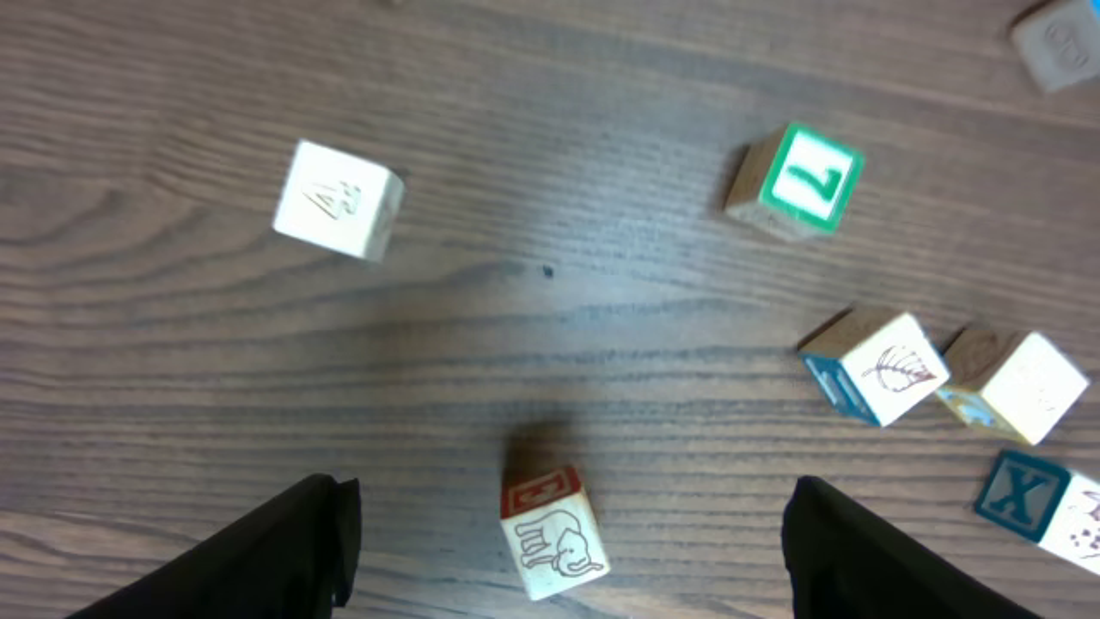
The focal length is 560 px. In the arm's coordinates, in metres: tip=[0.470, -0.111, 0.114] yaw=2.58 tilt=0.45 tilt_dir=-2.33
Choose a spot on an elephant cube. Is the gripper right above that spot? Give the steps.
Elephant cube: pixel (547, 521)
Going straight down, the gripper lands at: (520, 393)
Offset right in the picture ≈ 0.007 m
Offset up in the picture ≈ -0.038 m
Picture right, in the arm's axes = (cos(yaw), sin(yaw)) = (cos(2.58), sin(2.58)) = (-0.846, 0.533)
Picture up, in the arm's axes = (-sin(yaw), cos(yaw)) = (-0.533, -0.846)
Move = offset right · picture right + offset up · picture up = 0.007 · (-0.846, 0.533) + (-0.038) · (-0.533, -0.846) = (0.014, 0.036) m
Target = tip + move = (0.470, -0.111) + (0.014, 0.036) = (0.484, -0.075) m
Distance to move = √(0.014² + 0.036²) = 0.039 m
Lined up (within 0.02 m)? 0.039 ≥ 0.02, so no
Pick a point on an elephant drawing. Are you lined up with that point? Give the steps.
Elephant drawing: pixel (568, 557)
Going straight down, the gripper lands at: (520, 393)
Offset right in the picture ≈ 0.015 m
Offset up in the picture ≈ -0.050 m
Picture right, in the arm's axes = (cos(yaw), sin(yaw)) = (cos(2.58), sin(2.58)) = (-0.846, 0.533)
Picture up, in the arm's axes = (-sin(yaw), cos(yaw)) = (-0.533, -0.846)
Move = offset right · picture right + offset up · picture up = 0.015 · (-0.846, 0.533) + (-0.050) · (-0.533, -0.846) = (0.014, 0.050) m
Target = tip + move = (0.470, -0.111) + (0.014, 0.050) = (0.484, -0.061) m
Distance to move = √(0.014² + 0.050²) = 0.052 m
Lined up (within 0.02 m)? 0.052 ≥ 0.02, so no
